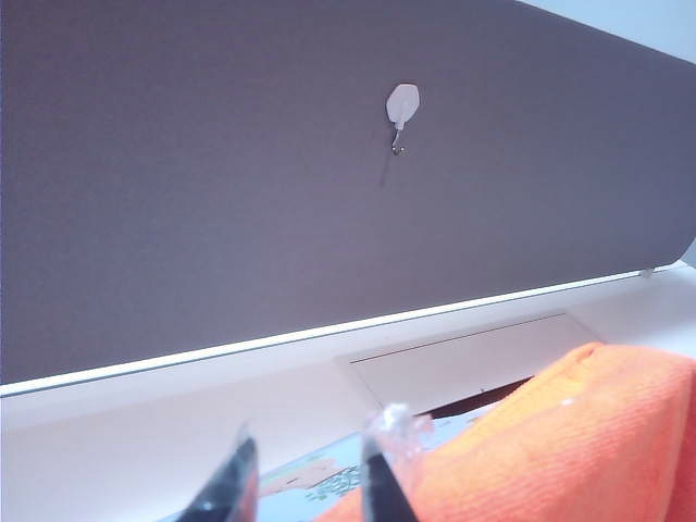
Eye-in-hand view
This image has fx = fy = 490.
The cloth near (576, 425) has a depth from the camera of 16.1 centimetres.
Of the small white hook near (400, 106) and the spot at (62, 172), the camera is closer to the spot at (62, 172).
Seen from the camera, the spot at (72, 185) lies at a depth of 29.9 centimetres.
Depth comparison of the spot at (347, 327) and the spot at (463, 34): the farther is the spot at (347, 327).
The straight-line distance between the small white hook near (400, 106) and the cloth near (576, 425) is 29.4 centimetres.
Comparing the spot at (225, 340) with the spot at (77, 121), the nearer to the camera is the spot at (77, 121).
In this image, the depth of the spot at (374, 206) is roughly 44.1 centimetres.
